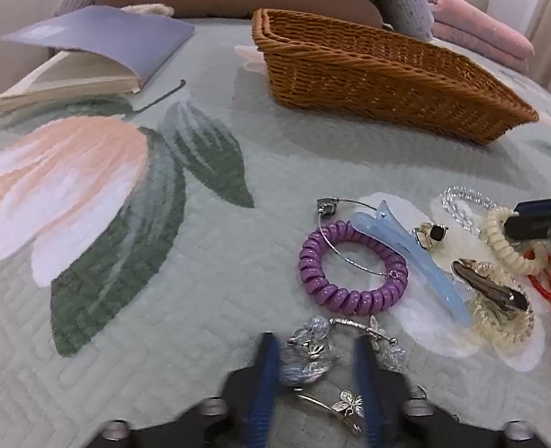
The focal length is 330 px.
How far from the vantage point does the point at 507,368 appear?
12.4 cm

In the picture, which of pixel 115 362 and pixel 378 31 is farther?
pixel 378 31

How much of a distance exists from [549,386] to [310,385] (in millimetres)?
132

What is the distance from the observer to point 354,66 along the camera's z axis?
223 mm

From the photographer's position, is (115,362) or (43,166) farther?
(43,166)

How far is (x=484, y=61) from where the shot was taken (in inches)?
41.35

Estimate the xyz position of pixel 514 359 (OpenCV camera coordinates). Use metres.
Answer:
(0.120, 0.067, 0.127)

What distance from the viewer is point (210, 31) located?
0.489 m

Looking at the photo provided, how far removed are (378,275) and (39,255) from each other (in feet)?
0.571

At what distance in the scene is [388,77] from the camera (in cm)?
23.6

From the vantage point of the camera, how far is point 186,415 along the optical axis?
71 millimetres

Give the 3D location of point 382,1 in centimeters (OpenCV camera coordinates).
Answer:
(24.5, -57.4, 68.0)

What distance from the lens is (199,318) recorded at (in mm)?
131

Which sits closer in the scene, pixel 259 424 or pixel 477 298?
pixel 259 424

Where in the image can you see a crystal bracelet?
(308, 358)

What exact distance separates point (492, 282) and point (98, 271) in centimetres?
19.8

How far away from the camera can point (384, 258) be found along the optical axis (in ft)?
0.530

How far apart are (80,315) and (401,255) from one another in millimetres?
152
